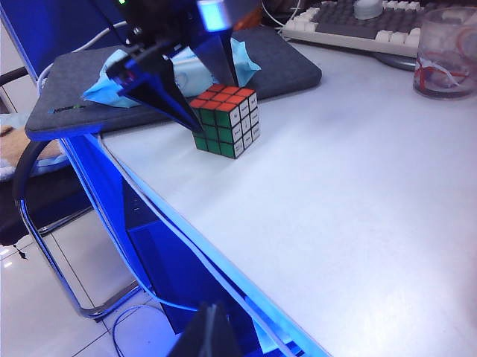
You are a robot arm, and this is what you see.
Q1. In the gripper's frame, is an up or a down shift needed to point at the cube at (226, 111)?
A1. down

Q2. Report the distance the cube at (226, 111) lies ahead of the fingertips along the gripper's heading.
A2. 269mm

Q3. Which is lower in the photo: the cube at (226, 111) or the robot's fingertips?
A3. the robot's fingertips

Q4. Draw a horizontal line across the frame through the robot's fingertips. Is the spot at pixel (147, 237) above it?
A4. yes

